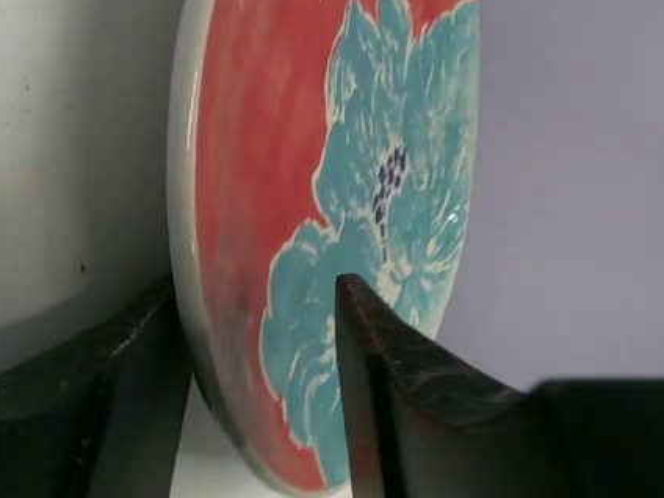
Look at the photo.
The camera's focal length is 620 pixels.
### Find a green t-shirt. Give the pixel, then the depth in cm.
I don't see any green t-shirt in this image.

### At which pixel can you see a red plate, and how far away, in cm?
310,69, 17.4 cm

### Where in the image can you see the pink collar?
This image doesn't seem to have a pink collar in it.

